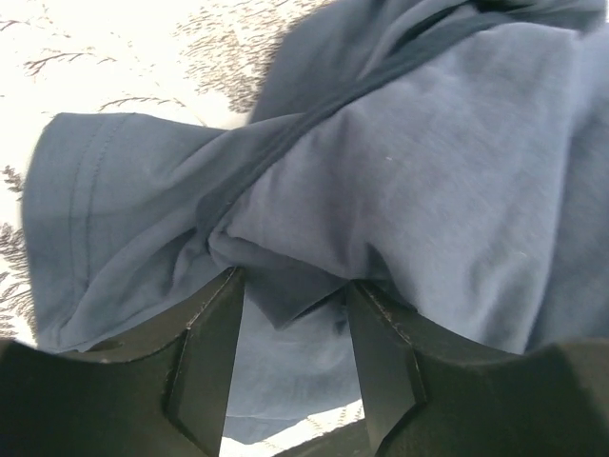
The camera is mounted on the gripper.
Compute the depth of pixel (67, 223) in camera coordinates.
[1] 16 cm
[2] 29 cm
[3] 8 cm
[1]

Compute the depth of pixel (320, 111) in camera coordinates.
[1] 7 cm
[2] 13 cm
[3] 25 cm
[2]

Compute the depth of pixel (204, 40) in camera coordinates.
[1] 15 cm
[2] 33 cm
[1]

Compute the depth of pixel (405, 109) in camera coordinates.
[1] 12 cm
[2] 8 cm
[1]

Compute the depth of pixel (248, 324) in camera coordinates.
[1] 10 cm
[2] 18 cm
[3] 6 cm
[2]

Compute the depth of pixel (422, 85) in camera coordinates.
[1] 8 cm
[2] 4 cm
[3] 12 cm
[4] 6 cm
[3]

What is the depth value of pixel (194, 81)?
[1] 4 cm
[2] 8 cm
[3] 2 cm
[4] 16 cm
[4]

